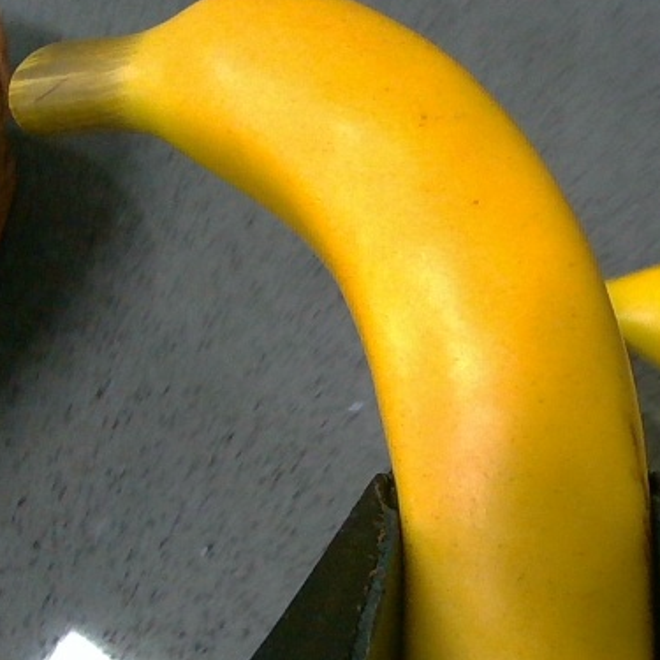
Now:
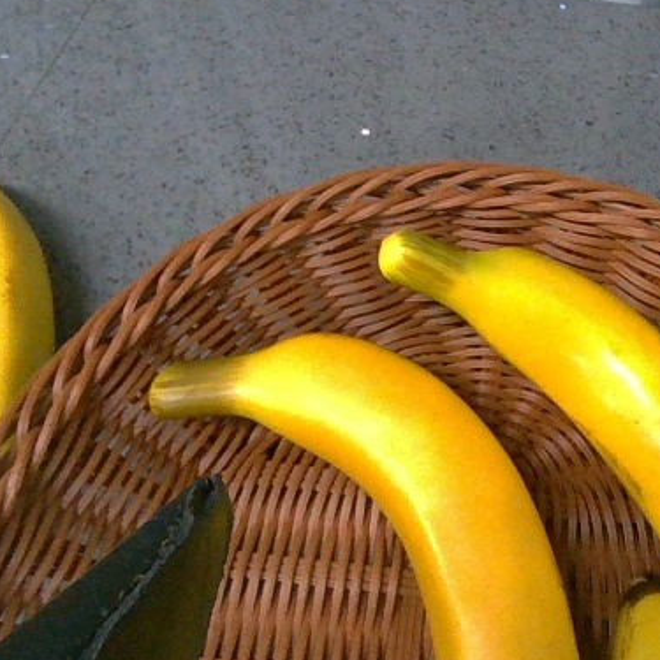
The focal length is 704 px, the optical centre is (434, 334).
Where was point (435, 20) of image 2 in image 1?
out of view
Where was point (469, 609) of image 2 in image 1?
out of view
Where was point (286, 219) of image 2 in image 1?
out of view
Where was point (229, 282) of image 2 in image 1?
out of view
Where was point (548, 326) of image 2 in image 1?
out of view
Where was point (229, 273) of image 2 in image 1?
out of view
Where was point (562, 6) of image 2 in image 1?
out of view
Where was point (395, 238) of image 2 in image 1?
out of view
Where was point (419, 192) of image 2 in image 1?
out of view
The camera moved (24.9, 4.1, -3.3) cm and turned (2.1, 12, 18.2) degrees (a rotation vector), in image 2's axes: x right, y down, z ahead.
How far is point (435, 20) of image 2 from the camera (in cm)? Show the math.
Same point in image 1: out of view, so can't triangulate
Depth ≈ 36.0 cm
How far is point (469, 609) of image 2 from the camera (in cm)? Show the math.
Same point in image 1: out of view, so can't triangulate
Depth ≈ 17.7 cm
